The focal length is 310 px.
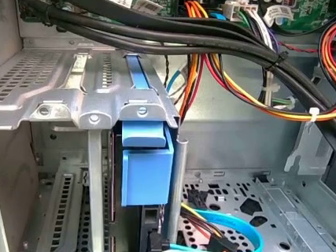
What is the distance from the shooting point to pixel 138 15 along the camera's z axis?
16.9 cm

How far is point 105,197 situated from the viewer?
0.140 meters

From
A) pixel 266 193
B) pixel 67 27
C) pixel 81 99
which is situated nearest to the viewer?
pixel 81 99

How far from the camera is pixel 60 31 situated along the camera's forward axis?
0.774ft

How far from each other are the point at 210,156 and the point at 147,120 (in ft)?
0.691

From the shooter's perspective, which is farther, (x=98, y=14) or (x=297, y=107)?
(x=297, y=107)

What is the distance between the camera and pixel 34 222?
0.223 metres

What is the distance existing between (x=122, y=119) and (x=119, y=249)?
73mm

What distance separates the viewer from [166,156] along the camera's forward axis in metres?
0.129

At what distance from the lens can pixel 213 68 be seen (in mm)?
201

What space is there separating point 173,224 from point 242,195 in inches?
6.85

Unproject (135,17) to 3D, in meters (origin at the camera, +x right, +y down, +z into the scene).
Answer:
(-0.018, -0.058, 0.169)

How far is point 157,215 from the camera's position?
0.475ft

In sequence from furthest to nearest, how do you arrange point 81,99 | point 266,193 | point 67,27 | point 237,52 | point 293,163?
point 266,193 > point 293,163 > point 237,52 > point 67,27 > point 81,99

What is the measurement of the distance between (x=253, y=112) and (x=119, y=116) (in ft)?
0.709

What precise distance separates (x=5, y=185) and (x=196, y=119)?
179mm

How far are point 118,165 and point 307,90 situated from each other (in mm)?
137

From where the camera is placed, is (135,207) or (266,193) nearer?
(135,207)

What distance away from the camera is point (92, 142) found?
124 millimetres

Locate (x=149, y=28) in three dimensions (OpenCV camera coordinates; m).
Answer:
(-0.010, -0.053, 0.174)

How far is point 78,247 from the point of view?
0.203 metres

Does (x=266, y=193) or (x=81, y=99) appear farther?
(x=266, y=193)

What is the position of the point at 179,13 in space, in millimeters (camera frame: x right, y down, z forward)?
(8, -76, 218)
